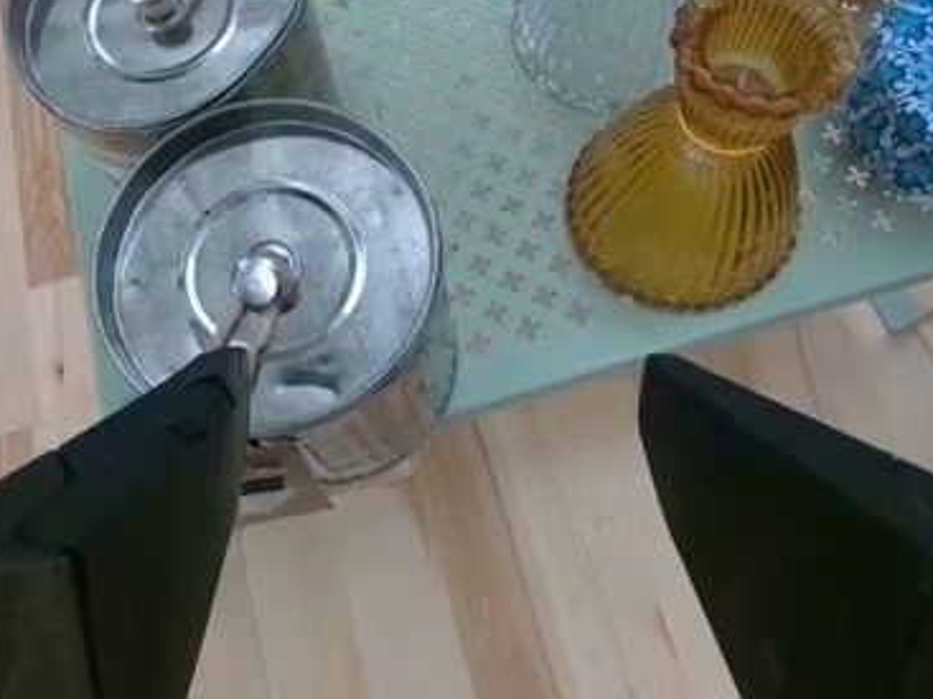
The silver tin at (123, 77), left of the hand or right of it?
Confirmed: left.
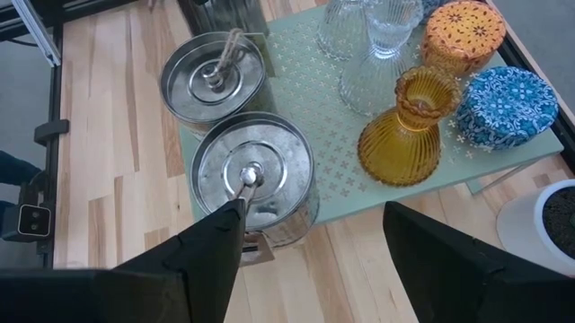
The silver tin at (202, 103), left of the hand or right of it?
Confirmed: left.
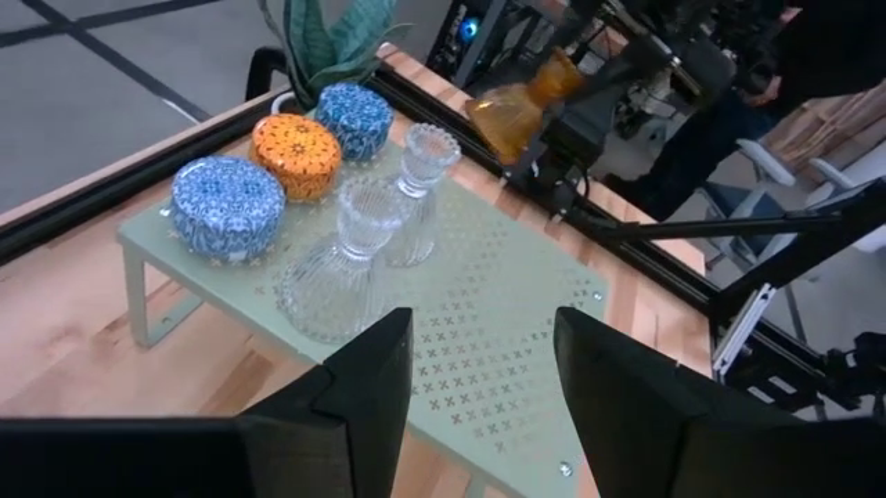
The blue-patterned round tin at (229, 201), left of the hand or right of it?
Confirmed: left.
